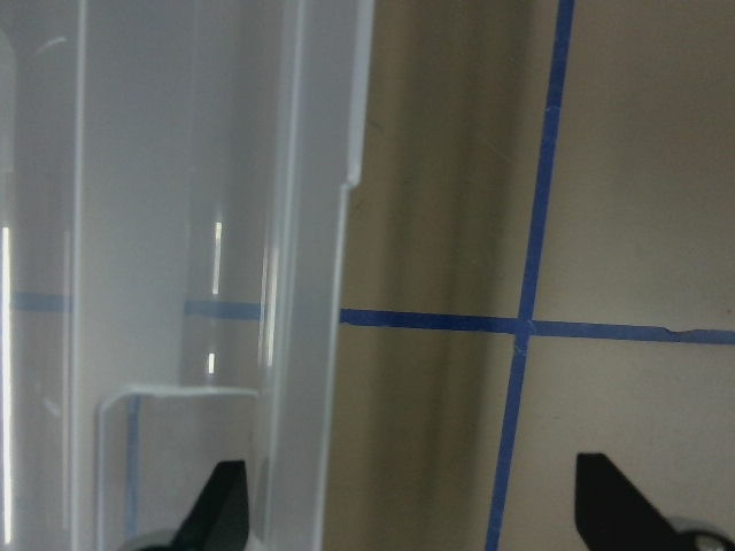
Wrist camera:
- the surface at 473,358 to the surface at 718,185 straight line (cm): 19.7
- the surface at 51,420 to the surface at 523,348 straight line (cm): 28.5
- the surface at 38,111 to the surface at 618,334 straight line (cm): 36.7
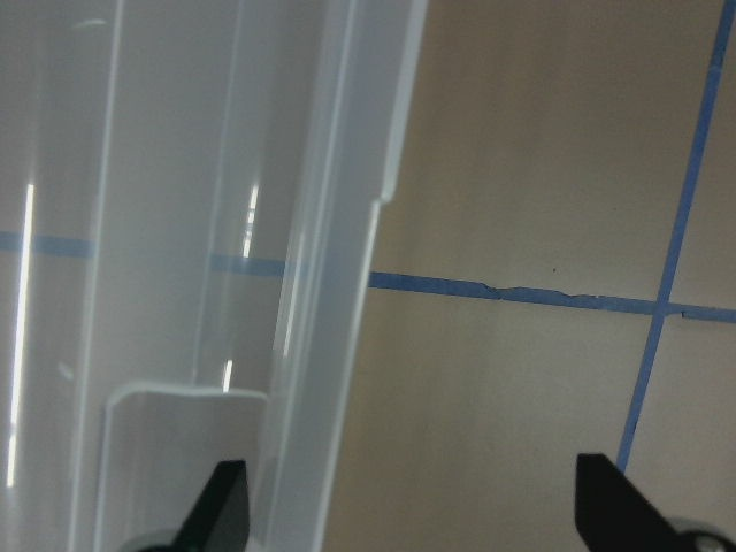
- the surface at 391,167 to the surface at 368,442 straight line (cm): 17.6
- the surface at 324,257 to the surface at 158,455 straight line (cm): 15.7
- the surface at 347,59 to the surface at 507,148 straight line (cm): 10.9
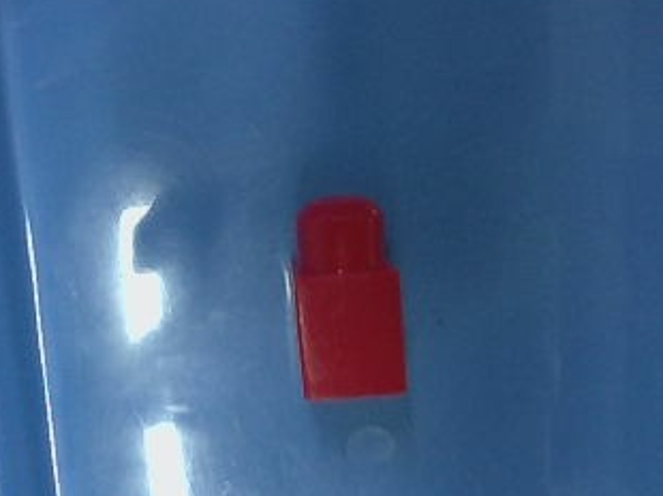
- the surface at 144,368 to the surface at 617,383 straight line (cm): 15.5
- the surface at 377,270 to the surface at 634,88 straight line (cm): 10.0
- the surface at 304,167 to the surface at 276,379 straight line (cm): 6.9
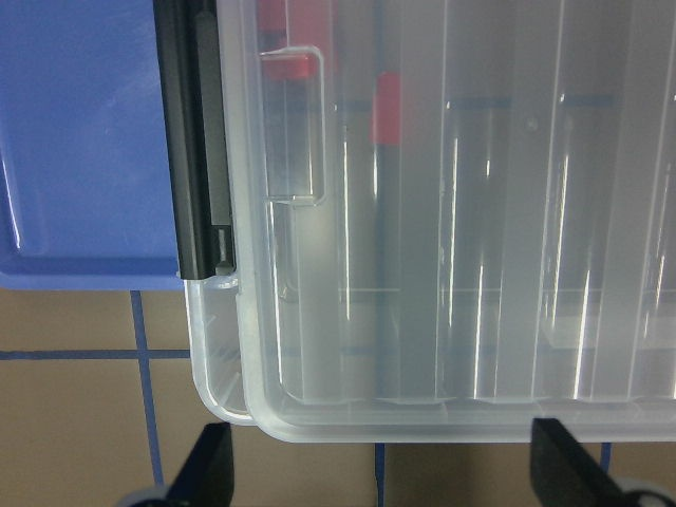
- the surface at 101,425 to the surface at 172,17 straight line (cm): 43.6
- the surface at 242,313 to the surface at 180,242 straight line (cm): 5.7
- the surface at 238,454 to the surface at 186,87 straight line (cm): 40.3
